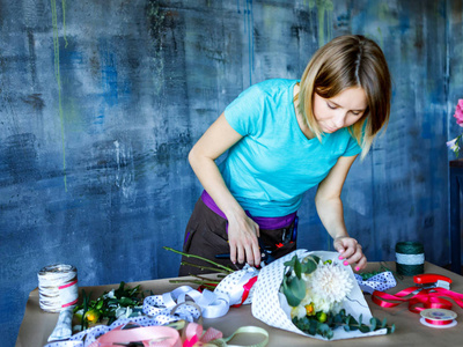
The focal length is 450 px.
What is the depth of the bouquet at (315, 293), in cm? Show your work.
Endpoints: (252, 315), (393, 325)
True span ≈ 29.7 cm
Span in the image = √((393 − 252)² + (325 − 315)²) = 141 px
Distance from the camera = focal length × true span ÷ span in the image = 450 × 29.7 ÷ 141 = 94.8 cm
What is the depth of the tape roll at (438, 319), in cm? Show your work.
Endpoints: (419, 318), (456, 318)
True span ≈ 8.0 cm
Span in the image = 456 − 419 = 37 px
Distance from the camera = focal length × true span ÷ span in the image = 450 × 8.0 ÷ 37 = 97.3 cm
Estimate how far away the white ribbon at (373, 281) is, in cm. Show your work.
Endpoints: (358, 284), (396, 280)
True span ≈ 10.4 cm
Span in the image = √((396 − 358)² + (284 − 280)²) = 38 px
Distance from the camera = focal length × true span ÷ span in the image = 450 × 10.4 ÷ 38 = 123.2 cm
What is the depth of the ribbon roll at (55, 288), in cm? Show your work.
Endpoints: (57, 264), (57, 312)
True span ≈ 11.7 cm
Span in the image = 312 − 264 = 48 px
Distance from the camera = focal length × true span ÷ span in the image = 450 × 11.7 ÷ 48 = 109.7 cm
